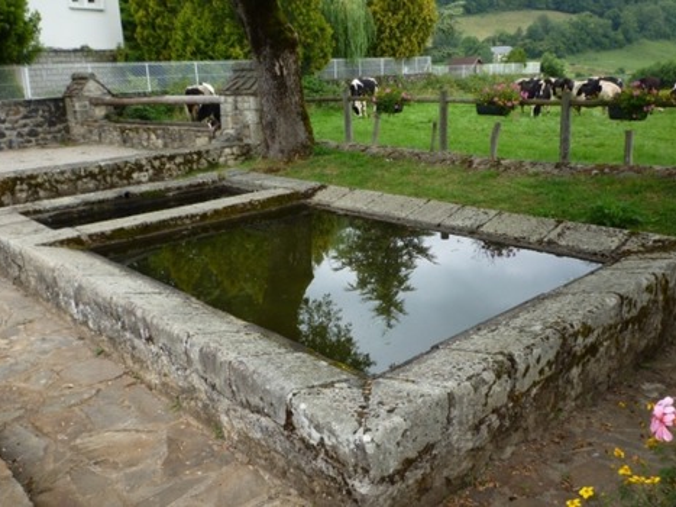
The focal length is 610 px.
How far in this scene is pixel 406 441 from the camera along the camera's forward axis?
2.30m

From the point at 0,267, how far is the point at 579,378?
4.93 m

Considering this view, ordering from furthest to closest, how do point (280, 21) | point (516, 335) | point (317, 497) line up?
point (280, 21) > point (516, 335) > point (317, 497)

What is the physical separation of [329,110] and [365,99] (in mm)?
9652

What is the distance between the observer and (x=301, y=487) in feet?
8.36

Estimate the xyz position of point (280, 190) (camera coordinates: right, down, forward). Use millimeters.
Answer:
(-631, -688, 6692)

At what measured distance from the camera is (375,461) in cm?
220

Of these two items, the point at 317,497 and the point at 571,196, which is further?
the point at 571,196

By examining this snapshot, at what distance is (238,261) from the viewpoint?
5012 mm

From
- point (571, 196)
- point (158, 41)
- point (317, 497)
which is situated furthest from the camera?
point (158, 41)

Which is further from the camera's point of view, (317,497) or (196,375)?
(196,375)

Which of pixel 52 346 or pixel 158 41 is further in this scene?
pixel 158 41

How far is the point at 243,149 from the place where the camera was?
10.1 meters

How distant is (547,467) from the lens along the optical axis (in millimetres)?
2789

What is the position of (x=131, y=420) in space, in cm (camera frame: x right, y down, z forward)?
(-109, 88, 324)

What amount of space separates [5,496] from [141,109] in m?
14.7

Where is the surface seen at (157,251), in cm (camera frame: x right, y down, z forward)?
(-154, -2, 526)

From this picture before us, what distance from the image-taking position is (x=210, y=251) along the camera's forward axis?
5.25m

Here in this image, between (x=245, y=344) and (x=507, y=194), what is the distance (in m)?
4.59

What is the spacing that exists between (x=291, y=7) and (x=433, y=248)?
1799 cm

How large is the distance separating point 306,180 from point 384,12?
2278cm

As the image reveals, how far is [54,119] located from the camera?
14879 mm

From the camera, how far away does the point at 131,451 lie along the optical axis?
9.75 feet
